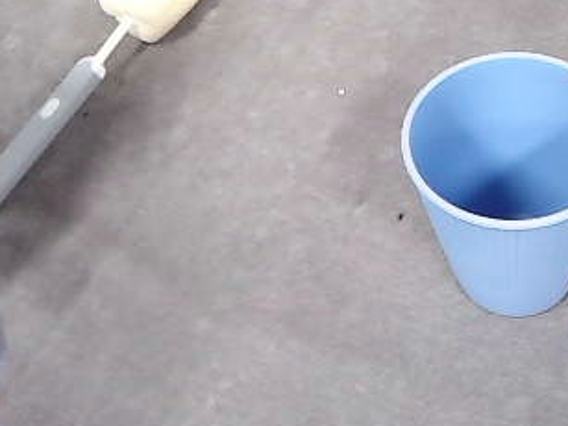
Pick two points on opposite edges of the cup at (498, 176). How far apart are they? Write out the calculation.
Real size ≈ 10.4 cm
Endpoints: (456, 276), (549, 56)
Size in pixels = √((549 - 456)² + (276 - 56)²) = 239 px
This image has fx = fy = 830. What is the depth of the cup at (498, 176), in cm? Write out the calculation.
Depth = focal length · real size / size in pixels = 830 · 10.4 / 239 = 36.1 cm
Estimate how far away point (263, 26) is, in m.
0.534
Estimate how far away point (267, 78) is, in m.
0.508
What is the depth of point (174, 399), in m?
0.404
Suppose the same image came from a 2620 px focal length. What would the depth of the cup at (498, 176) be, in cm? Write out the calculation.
Depth = focal length · real size / size in pixels = 2620 · 10.4 / 239 = 114.0 cm
